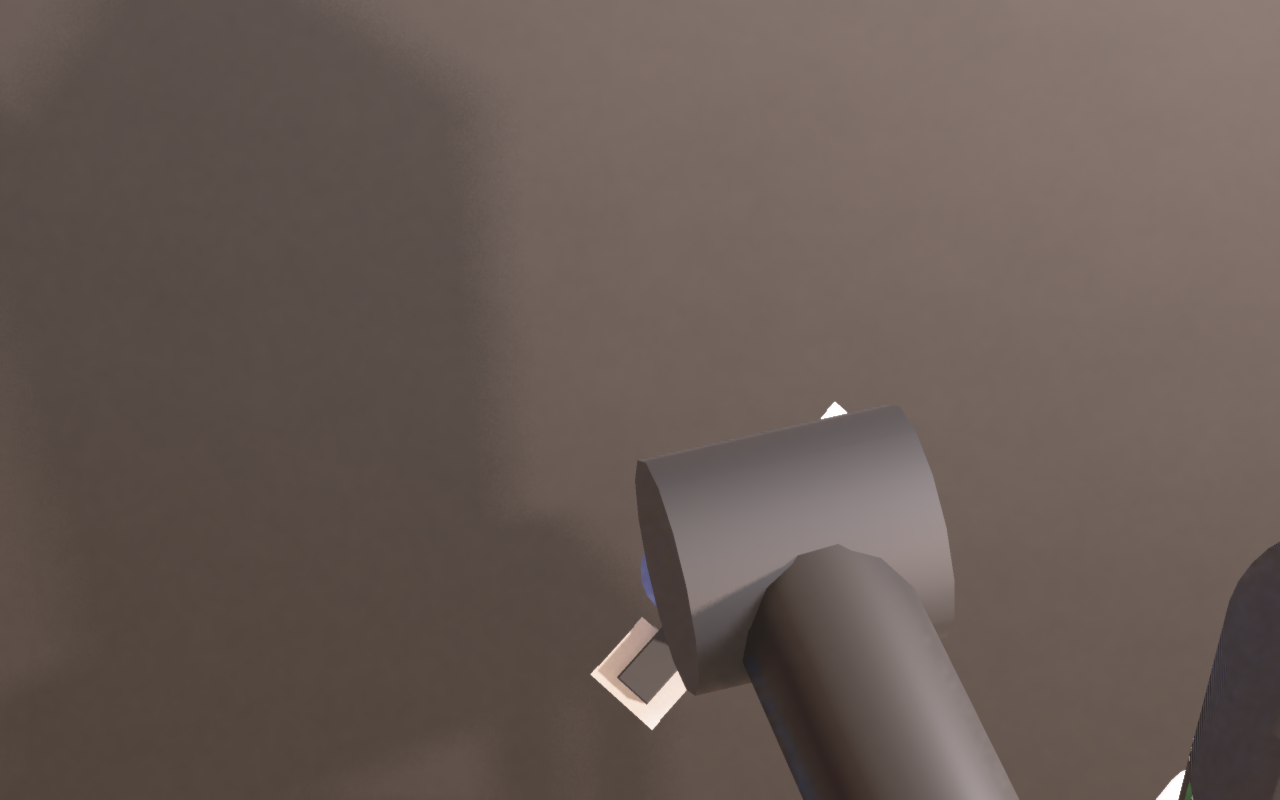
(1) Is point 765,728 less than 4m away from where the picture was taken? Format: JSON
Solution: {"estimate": true}
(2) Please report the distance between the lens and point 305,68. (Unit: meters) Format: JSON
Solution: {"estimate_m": 1.38}
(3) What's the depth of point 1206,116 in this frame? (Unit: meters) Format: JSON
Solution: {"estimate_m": 1.37}
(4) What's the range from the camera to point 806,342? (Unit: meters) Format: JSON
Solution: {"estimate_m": 1.51}
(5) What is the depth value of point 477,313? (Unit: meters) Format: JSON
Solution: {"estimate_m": 1.51}
